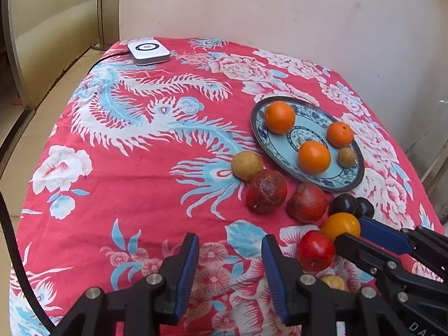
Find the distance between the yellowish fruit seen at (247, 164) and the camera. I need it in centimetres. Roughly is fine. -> The camera is 16 centimetres from the yellowish fruit seen at (247, 164).
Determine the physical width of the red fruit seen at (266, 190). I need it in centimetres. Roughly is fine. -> Looks like 3 centimetres.
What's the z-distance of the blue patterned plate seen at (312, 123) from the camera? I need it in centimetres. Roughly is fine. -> Approximately 25 centimetres.
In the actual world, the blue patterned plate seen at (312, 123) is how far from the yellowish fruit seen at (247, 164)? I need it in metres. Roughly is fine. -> Approximately 0.15 metres.
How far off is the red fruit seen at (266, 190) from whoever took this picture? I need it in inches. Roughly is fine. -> Looks like 6 inches.
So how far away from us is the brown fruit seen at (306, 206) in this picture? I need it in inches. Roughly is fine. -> 6 inches, roughly.
